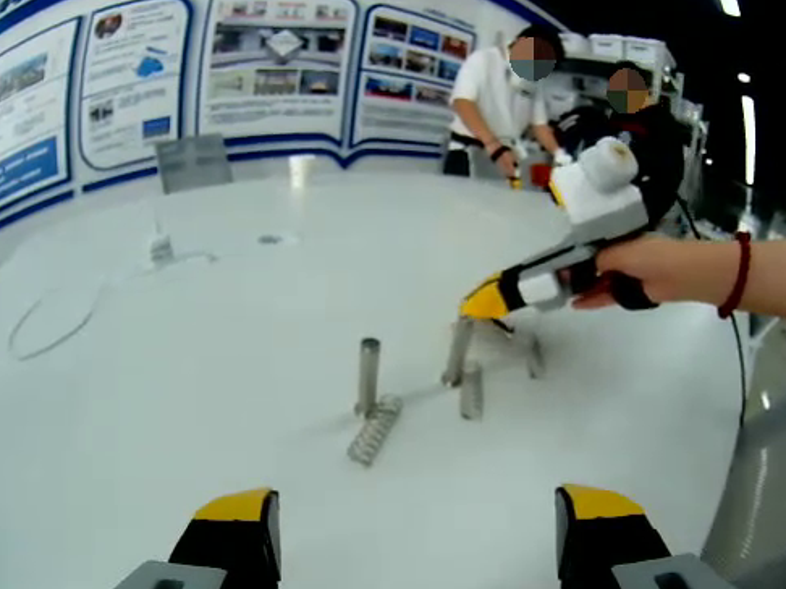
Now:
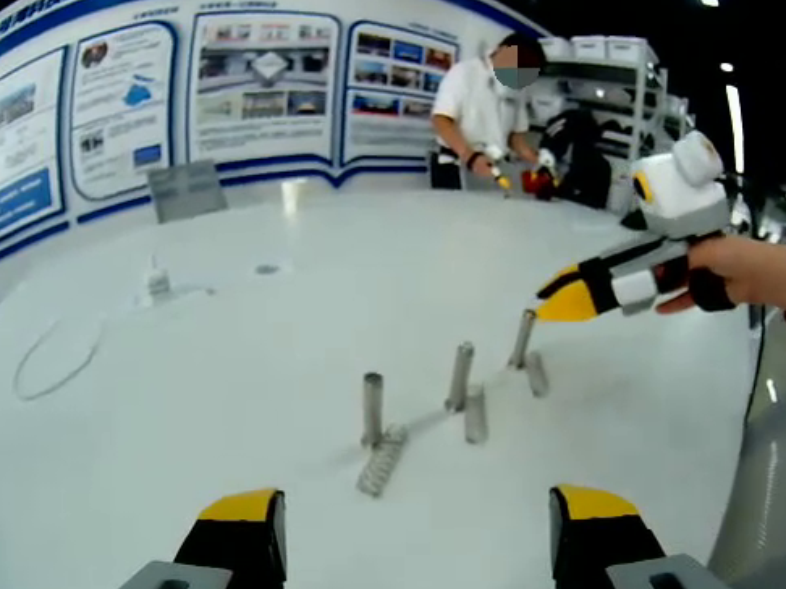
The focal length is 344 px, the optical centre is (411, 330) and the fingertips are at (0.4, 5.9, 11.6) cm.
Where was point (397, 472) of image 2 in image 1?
[390, 441]
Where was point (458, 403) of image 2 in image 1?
[455, 378]
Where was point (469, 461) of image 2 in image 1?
[464, 437]
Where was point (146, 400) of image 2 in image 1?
[141, 362]
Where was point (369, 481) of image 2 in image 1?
[360, 449]
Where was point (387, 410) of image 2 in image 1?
[382, 379]
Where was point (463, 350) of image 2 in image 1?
[462, 326]
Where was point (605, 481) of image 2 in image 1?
[599, 469]
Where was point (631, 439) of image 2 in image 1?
[625, 429]
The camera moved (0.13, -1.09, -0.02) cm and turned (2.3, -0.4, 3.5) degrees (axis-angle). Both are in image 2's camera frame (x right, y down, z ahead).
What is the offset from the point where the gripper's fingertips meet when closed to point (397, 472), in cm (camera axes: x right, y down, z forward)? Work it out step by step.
In image 1: (390, 441)
Lens distortion: too large to triangulate
Depth ≈ 21.0 cm
Right of the camera ≈ -0.9 cm
Down from the camera ≈ 9.2 cm
Offset = (right, down, depth) - fingertips = (-0.9, 9.2, 21.0) - (0.4, 5.9, 11.6) = (-1.3, 3.3, 9.4) cm
Is that point where the fingertips would close? no
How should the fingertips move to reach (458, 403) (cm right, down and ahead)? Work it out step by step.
In image 1: (455, 378)
Lens distortion: small
Corrected for the turn = (455, 378) rotated by (-2.3, 0.4, -3.5) degrees = (461, 389)
Shift in y = 389 - 403 = -14 px
Pixels from centre = 389 - 330 = 59 px
Depth = (focal length · move down - pixels from centre · move ahead) / shift = (344 · (-1.09) - 59 · (-0.02)) / (-14) = (-374.96 - (-1.18)) / (-14) = -373.78 / (-14) = 26.7 cm
Right of the camera = (x - centre x) · depth / focal length = (458 - 411) · 26.7 / 344 = 3.6 cm
Down from the camera = (y - centre y) · depth / focal length = (403 - 330) · 26.7 / 344 = 5.7 cm
Offset = (right, down, depth) - fingertips = (3.6, 5.7, 26.7) - (0.4, 5.9, 11.6) = (3.2, -0.2, 15.1) cm
Is that point where the fingertips would close? no
